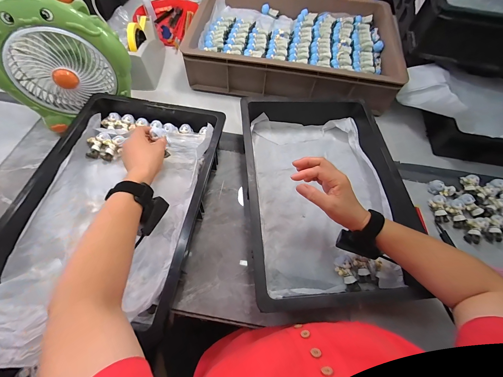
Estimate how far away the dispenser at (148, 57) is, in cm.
65.1
